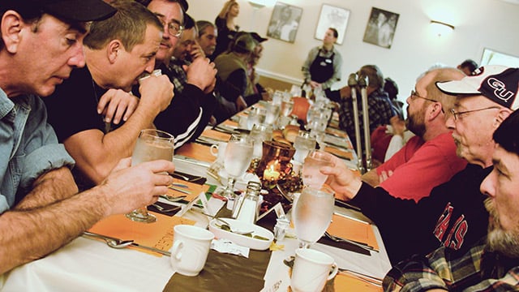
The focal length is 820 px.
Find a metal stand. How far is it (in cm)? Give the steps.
Pixel: (366, 120)
Edges: (356, 74), (365, 172)
Size in pixels = sqrt((365 - 356)^2 + (172 - 74)^2) = 98 px
Physical size: about 49.8 cm
Depth = focal length * physical size / size in pixels = 820 * 49.8 / 98 = 416.7 cm
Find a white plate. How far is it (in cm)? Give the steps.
Pixel: (242, 238)
Edges: (209, 225), (272, 241)
Size in pixels = sqrt((272 - 209)^2 + (241 - 225)^2) = 65 px
Physical size: about 14.0 cm
Depth = focal length * physical size / size in pixels = 820 * 14.0 / 65 = 176.6 cm
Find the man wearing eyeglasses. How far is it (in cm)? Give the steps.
Pixel: (454, 195)
Edges: (388, 252), (517, 69)
Size in pixels = sqrt((517 - 388)^2 + (252 - 69)^2) = 224 px
Physical size: about 65.1 cm
Depth = focal length * physical size / size in pixels = 820 * 65.1 / 224 = 238.3 cm
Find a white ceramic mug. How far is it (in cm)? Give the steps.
Pixel: (190, 249)
Edges: (184, 275), (195, 226)
Size in pixels = sqrt((195 - 184)^2 + (275 - 226)^2) = 50 px
Physical size: about 9.5 cm
Depth = focal length * physical size / size in pixels = 820 * 9.5 / 50 = 155.8 cm
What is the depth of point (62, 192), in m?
1.769
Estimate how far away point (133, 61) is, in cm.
238.8
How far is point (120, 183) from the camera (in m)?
1.675
